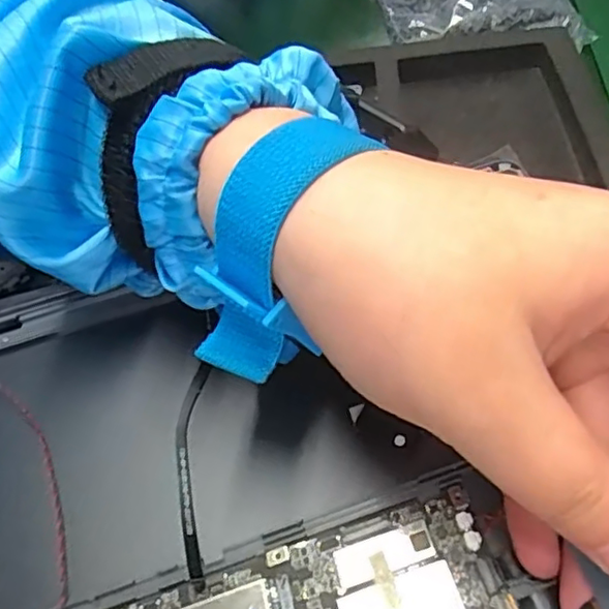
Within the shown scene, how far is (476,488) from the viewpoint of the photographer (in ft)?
0.542

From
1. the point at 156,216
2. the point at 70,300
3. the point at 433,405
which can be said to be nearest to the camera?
the point at 433,405

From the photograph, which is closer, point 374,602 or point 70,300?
point 374,602

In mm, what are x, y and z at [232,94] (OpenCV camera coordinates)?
(-17, -51, 147)

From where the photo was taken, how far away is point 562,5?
0.428 meters

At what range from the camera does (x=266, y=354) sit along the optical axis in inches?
6.08

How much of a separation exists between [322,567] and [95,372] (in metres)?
0.108

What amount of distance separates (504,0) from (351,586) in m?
0.449

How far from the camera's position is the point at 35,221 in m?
0.179

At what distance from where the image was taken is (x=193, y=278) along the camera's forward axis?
166 mm

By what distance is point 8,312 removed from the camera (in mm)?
231

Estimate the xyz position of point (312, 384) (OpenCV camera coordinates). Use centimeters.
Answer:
(0.3, 2.5, 19.8)

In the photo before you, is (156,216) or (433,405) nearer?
(433,405)

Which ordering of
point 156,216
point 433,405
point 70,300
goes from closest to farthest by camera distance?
point 433,405
point 156,216
point 70,300

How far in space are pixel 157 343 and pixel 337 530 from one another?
0.309 feet

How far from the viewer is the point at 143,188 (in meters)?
0.155

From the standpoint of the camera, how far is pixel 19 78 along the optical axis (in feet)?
0.604

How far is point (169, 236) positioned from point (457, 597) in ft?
0.377

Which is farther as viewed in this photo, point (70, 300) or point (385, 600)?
point (70, 300)

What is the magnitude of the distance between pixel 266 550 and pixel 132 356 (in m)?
0.088

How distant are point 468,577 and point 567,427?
0.062 m

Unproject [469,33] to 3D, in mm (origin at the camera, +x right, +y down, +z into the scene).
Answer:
(128, -210, 452)

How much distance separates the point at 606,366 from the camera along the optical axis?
140 millimetres
